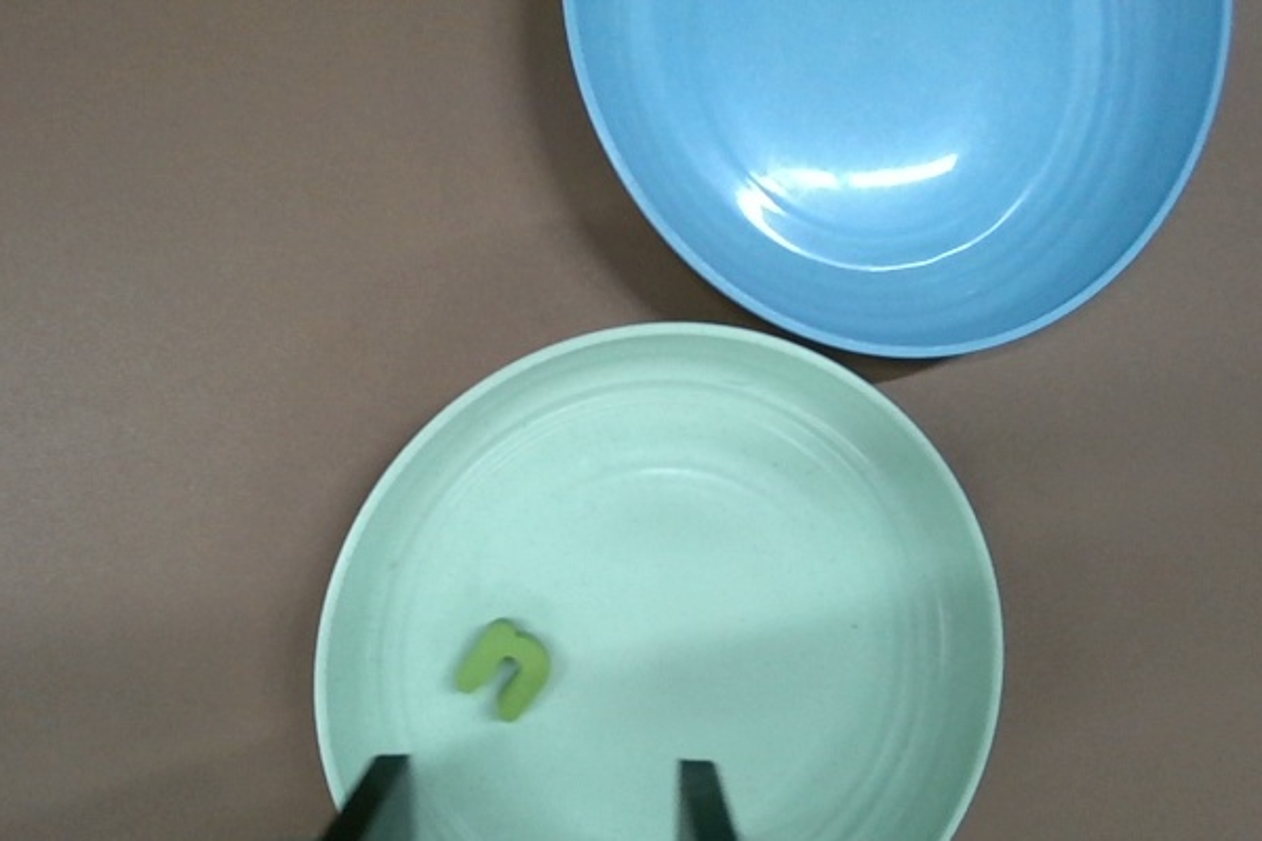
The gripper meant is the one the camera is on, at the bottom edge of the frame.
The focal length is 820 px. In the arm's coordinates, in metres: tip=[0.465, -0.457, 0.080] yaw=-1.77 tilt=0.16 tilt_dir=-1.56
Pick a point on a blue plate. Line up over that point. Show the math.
Blue plate: at (904, 178)
Going straight down, the gripper lands at: (521, 715)
Gap right in the image ≈ 0.121 m
Gap up in the image ≈ 0.158 m
Image right, in the arm's axes = (cos(yaw), sin(yaw)) = (cos(-1.77), sin(-1.77)) = (-0.198, -0.980)
Image up, in the arm's axes = (-sin(yaw), cos(yaw)) = (0.980, -0.198)
Move = gap right * image right + gap up * image up = 0.121 * (-0.198, -0.980) + 0.158 * (0.980, -0.198) = (0.131, -0.150) m
Target = tip + move = (0.465, -0.457) + (0.131, -0.150) = (0.596, -0.607) m
Length of the move = sqrt(0.131^2 + (-0.150)^2) = 0.199 m
Lined up already (within 0.02 m)? 0.199 >= 0.02, so no
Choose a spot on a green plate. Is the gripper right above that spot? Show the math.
Green plate: at (740, 553)
Going straight down, the gripper lands at: (521, 715)
Gap right in the image ≈ 0.067 m
Gap up in the image ≈ 0.045 m
Image right, in the arm's axes = (cos(yaw), sin(yaw)) = (cos(-1.77), sin(-1.77)) = (-0.198, -0.980)
Image up, in the arm's axes = (-sin(yaw), cos(yaw)) = (0.980, -0.198)
Move = gap right * image right + gap up * image up = 0.067 * (-0.198, -0.980) + 0.045 * (0.980, -0.198) = (0.031, -0.075) m
Target = tip + move = (0.465, -0.457) + (0.031, -0.075) = (0.496, -0.532) m
Length of the move = sqrt(0.031^2 + (-0.075)^2) = 0.081 m
Lined up (within 0.02 m)? 0.081 >= 0.02, so no
